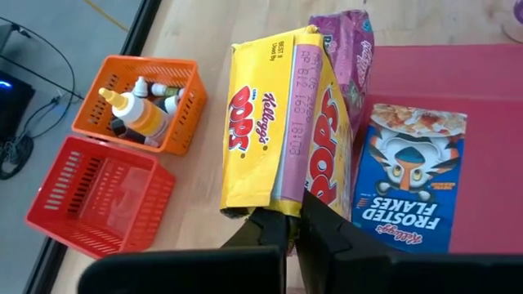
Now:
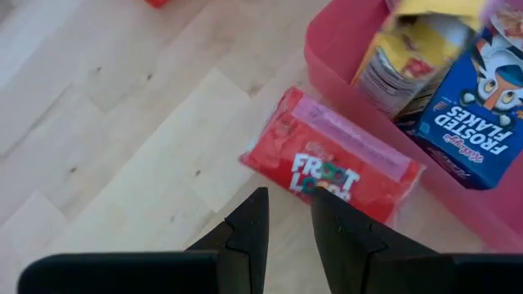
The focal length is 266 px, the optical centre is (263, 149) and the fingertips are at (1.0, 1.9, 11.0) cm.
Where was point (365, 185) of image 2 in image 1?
out of view
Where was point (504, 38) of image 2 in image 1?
[390, 130]
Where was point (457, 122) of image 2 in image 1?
[383, 211]
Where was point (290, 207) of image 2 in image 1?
out of view
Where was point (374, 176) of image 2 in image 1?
out of view
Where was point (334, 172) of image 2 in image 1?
out of view
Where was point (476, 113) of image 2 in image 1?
[396, 197]
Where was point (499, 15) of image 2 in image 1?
[378, 114]
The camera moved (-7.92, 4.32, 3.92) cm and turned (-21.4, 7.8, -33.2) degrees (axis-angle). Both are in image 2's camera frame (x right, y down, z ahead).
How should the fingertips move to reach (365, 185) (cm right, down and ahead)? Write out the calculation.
Match in image 1: out of view, so can't triangulate
Depth ≈ 11.0 cm
Right of the camera = (x − centre x) × depth / focal length = (365 − 263) × 11.0 / 266 = 4.2 cm
Down from the camera = (y − centre y) × depth / focal length = (185 − 149) × 11.0 / 266 = 1.5 cm
Offset = (right, down, depth) − fingertips = (4.2, 1.5, 11.0) − (1.0, 1.9, 11.0) = (3.2, -0.4, 0.0) cm
Is that point where the fingertips would close? maybe
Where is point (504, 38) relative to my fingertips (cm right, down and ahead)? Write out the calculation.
Match in image 1: (390, 130)
Lens distortion: small
Corrected for the turn = (390, 130) rotated by (21.4, -7.8, 33.2) degrees = (372, 98)
Parallax in x = 372 − 504 = -132 px
Pixels from centre = 372 − 263 = 109 px
Depth = (focal length × move right − pixels from centre × move ahead) / parallax = (266 × (-7.92) − 109 × 3.92) / (-132) = (-2106.72 − 427.28) / (-132) = -2534 / (-132) = 19.2 cm
Right of the camera ≈ 17.6 cm
Down from the camera ≈ -8.1 cm
Offset = (right, down, depth) − fingertips = (17.6, -8.1, 19.2) − (1.0, 1.9, 11.0) = (16.6, -10.0, 8.2) cm
Is that point where the fingertips would close? no
